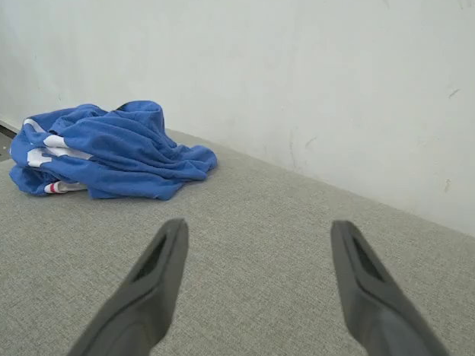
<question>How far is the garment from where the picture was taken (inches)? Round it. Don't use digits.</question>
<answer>Fifteen inches.</answer>
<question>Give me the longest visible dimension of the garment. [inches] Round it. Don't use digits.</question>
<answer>Nine inches.</answer>
